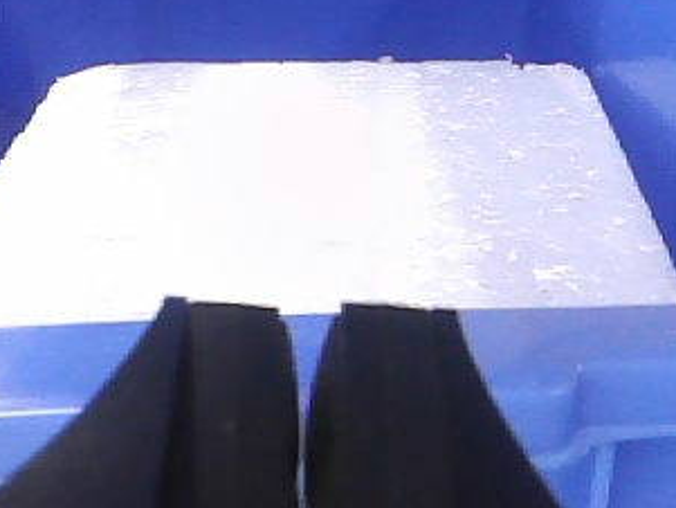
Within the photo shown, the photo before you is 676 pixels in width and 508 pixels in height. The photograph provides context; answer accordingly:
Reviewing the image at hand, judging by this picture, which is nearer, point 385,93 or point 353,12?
point 385,93

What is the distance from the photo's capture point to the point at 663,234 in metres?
0.411

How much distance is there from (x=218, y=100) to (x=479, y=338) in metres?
0.312

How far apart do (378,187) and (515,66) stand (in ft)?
0.411

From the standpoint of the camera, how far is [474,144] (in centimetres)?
43.6

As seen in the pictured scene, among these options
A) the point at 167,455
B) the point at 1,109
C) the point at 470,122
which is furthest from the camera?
the point at 1,109

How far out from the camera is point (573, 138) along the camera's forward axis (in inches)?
17.26

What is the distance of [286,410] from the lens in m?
0.101

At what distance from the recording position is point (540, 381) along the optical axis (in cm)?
17.2

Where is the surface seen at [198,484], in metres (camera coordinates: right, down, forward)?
(-0.011, 0.018, 0.092)

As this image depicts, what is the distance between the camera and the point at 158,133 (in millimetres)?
449

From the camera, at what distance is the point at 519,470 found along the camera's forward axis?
9.4 cm

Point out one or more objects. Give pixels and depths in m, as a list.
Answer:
- white foam slab (299, 187): 0.408 m

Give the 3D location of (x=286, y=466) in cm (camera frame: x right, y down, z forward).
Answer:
(-0.4, 1.8, 9.5)

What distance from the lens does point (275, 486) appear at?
0.304 feet

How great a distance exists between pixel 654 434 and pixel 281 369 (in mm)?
98

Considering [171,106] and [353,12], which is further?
[353,12]

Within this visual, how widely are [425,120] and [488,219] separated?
3.17 inches
